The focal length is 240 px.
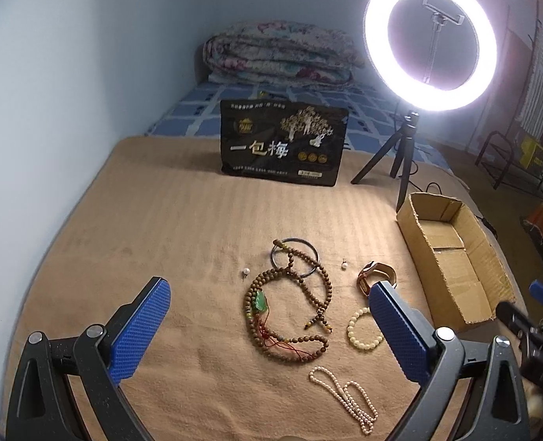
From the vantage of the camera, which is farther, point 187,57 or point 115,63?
point 187,57

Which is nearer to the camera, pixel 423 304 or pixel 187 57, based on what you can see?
pixel 423 304

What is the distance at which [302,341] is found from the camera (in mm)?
249

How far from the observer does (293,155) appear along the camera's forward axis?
1.490 feet

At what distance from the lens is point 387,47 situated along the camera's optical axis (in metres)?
0.282

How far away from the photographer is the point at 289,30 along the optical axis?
2.714ft

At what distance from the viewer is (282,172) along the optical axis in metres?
0.473

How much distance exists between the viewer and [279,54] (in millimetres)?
906

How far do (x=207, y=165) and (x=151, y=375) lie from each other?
1.344ft

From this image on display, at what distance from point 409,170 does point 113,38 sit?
0.724 meters

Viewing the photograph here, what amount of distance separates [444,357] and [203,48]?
4.255ft

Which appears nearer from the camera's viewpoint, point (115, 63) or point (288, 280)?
point (288, 280)

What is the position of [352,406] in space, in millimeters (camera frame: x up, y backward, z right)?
(-217, -208, 94)

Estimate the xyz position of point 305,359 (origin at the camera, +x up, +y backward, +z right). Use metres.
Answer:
(-0.163, -0.249, 0.041)

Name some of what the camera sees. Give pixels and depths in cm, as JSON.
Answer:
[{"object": "jewelry", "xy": [290, 302], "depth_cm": 30.6}]

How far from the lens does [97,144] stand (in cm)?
42.9

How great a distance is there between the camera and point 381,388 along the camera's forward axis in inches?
8.81

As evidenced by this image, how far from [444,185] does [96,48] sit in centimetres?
93.4
